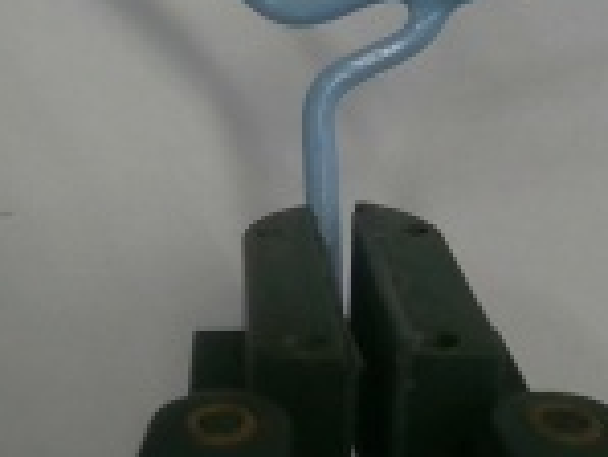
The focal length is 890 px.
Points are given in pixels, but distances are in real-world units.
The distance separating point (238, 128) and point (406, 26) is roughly 31 millimeters.
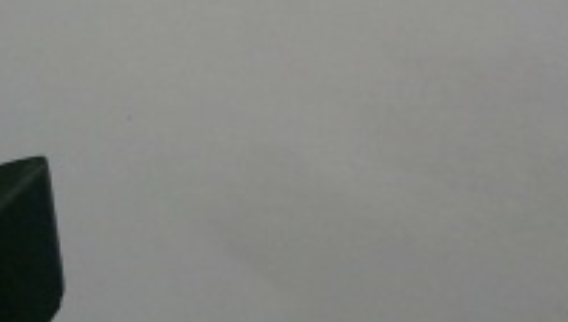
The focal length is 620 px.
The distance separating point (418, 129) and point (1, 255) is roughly 183 millimeters.
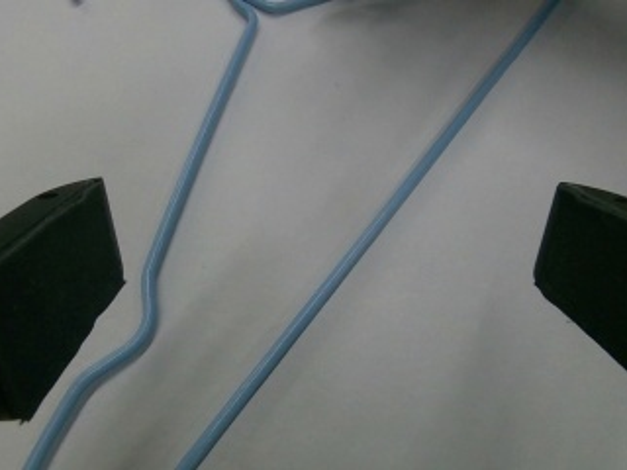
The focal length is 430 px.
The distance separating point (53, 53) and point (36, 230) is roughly 143 millimeters.
